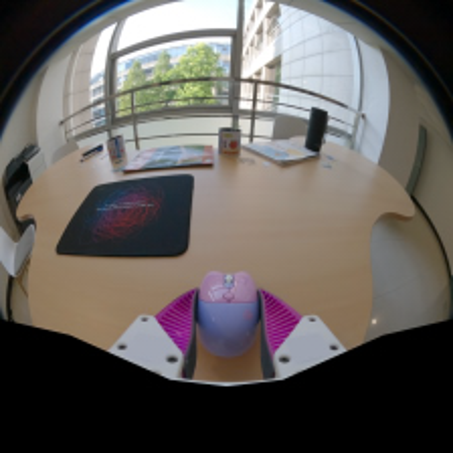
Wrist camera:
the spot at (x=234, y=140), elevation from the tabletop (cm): 5
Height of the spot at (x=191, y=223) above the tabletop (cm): 0
